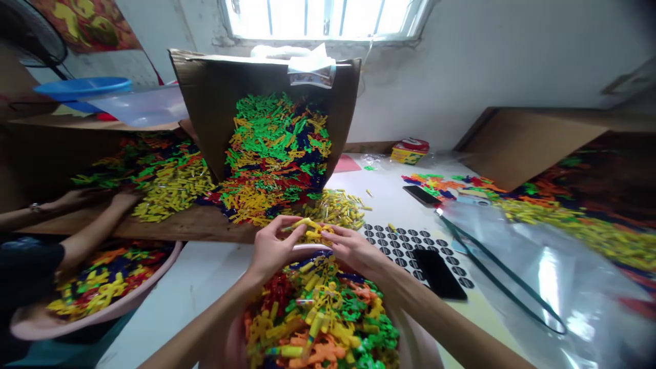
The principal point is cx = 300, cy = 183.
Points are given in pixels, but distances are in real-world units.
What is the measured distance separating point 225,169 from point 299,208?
1.403ft

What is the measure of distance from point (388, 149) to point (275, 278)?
3.727 ft

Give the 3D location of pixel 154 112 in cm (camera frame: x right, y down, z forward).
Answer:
(-51.6, -33.3, 57.1)

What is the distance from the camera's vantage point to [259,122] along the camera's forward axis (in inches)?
30.52

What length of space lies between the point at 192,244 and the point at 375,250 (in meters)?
0.55

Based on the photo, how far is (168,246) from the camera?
1.853 feet

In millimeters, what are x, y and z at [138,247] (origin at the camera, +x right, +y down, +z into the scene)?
(-554, 291, 550)

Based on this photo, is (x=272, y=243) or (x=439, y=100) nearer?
(x=272, y=243)

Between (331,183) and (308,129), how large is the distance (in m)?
0.37

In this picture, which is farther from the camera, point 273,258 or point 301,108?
point 301,108

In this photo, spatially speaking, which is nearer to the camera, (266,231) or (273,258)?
(273,258)

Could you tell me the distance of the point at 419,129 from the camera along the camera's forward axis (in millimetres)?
1000

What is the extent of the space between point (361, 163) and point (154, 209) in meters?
1.05

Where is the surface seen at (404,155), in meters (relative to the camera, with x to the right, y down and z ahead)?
(0.645, -0.229, 1.006)

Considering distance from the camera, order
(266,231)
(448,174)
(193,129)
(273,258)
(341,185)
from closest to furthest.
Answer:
(273,258), (266,231), (193,129), (341,185), (448,174)

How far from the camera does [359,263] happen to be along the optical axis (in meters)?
0.28

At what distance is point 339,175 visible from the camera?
90.9 centimetres

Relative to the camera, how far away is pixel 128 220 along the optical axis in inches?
23.09

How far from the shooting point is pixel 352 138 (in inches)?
43.45

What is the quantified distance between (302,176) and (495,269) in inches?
28.11

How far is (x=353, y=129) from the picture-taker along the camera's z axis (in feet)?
3.40

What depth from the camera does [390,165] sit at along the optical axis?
0.99 metres

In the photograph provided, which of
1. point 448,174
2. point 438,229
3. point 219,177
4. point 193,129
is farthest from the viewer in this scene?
point 448,174
